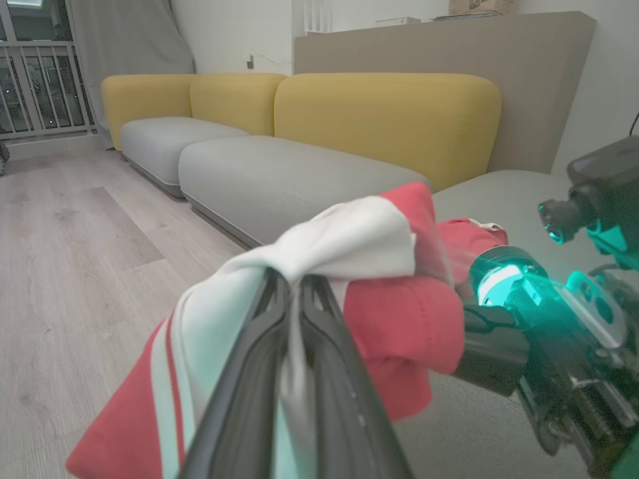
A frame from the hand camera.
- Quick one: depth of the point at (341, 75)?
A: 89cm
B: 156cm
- B
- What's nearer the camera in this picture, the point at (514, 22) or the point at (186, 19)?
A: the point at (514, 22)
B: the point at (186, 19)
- A
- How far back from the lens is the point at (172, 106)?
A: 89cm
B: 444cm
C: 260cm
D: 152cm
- C
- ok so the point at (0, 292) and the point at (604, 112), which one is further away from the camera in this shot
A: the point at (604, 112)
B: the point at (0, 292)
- A
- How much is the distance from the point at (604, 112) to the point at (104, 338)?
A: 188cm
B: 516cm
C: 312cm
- A
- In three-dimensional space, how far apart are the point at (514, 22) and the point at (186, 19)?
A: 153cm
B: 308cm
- B
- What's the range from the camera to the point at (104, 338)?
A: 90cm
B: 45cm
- A
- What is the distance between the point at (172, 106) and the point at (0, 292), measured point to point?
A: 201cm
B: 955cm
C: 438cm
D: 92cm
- A
